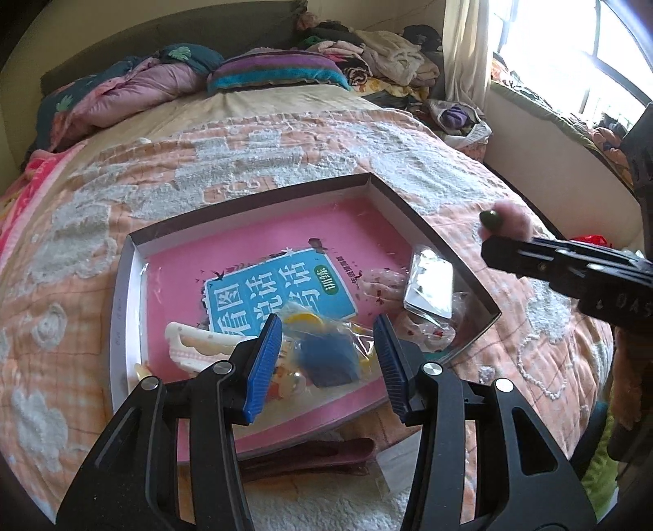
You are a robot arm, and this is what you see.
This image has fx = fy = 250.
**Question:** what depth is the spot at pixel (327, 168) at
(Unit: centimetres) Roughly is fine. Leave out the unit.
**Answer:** 38

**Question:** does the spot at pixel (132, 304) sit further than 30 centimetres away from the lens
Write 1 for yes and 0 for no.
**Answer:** 0

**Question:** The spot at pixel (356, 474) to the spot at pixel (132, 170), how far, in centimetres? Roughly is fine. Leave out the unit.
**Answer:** 55

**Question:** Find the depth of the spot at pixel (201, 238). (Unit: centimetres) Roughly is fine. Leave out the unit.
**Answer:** 25

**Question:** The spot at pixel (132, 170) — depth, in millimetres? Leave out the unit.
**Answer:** 355

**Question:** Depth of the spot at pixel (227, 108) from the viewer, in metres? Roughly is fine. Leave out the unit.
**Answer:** 0.64

